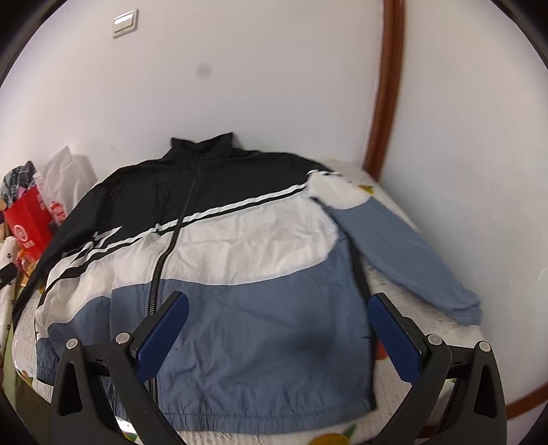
Need to know if the point at [107, 190] is further from the camera than the point at [319, 246]. Yes or no?
Yes

distance the point at [230, 407] and the desk at [391, 287]
(in mm)
269

Give me the range from the camera to the point at [422, 262]. (in mm)
316

